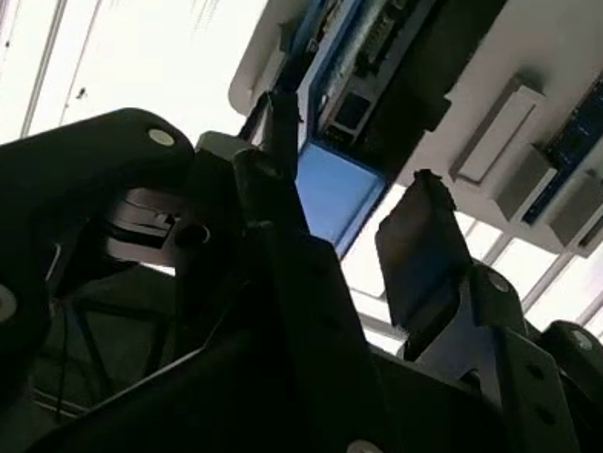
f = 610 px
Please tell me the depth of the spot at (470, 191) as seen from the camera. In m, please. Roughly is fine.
0.31 m

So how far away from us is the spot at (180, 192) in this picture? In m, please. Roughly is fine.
0.11 m

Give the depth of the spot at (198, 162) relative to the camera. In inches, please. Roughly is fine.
5 in

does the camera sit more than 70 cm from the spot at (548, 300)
No

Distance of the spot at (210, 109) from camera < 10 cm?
No

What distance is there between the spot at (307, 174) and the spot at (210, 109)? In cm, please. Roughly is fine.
17 cm

